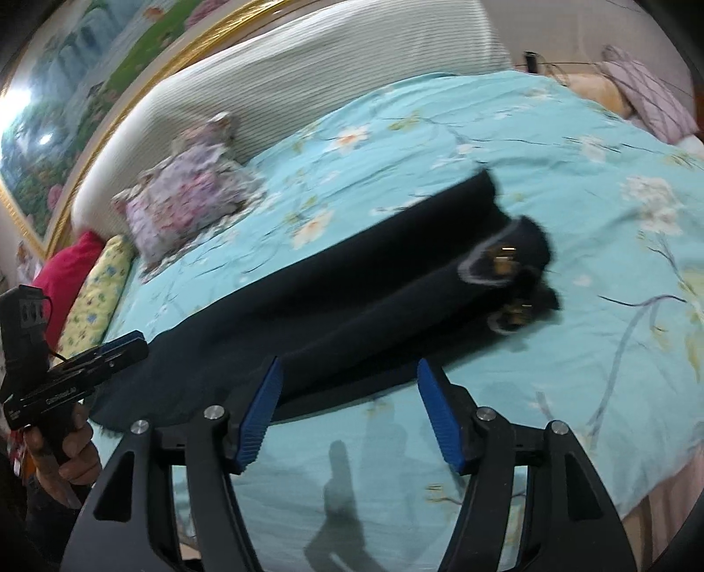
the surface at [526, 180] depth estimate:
8.2 inches.
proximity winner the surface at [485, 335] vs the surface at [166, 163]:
The surface at [485, 335].
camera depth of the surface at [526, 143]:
9.3 inches.
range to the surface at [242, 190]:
20.2 inches.
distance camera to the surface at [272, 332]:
8.7 inches.
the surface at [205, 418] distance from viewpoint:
2.7 inches.
